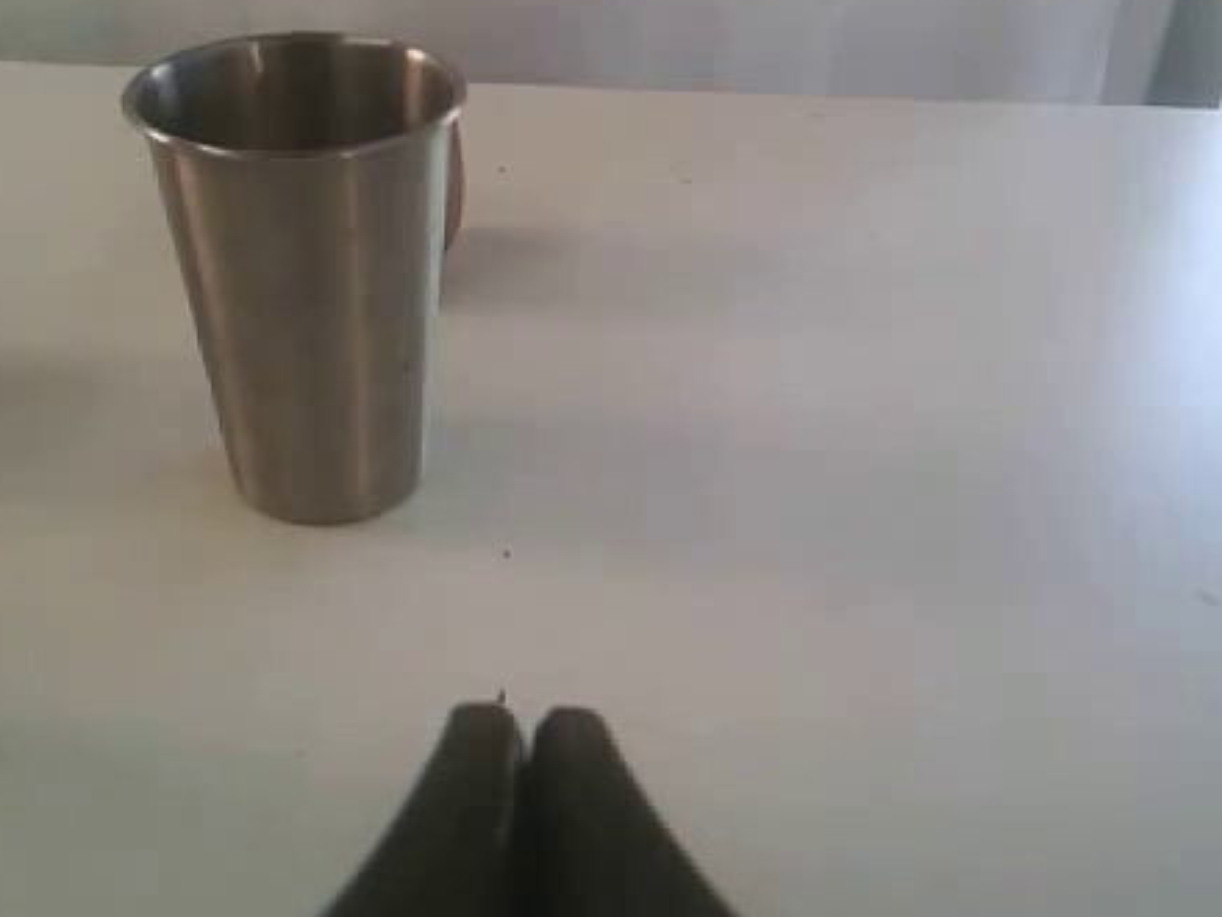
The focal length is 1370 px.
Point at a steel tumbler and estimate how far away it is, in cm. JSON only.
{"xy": [306, 276], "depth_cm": 34.5}
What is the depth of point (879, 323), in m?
0.510
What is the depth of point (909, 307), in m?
0.522
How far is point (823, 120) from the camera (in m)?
0.682
